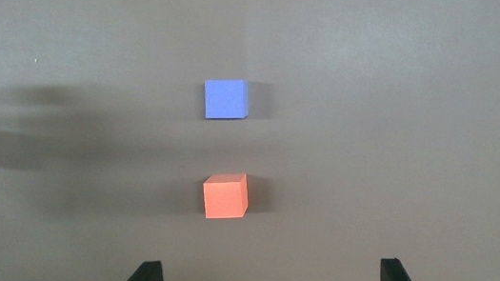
(1) Estimate depth: the small light sky-blue matte cube. Measure in cm. Reply in plain English.
Solution: Somewhere near 58.3 centimeters.
(2) distance left right from fingers to the small light sky-blue matte cube (cm)? Reply in plain English.
Solution: Approximately 9.8 centimeters to the left.
(3) Would you say the end effector should go up or down, in its camera view, to point directly at the small light sky-blue matte cube? Reply in plain English.
Solution: Direction: up.
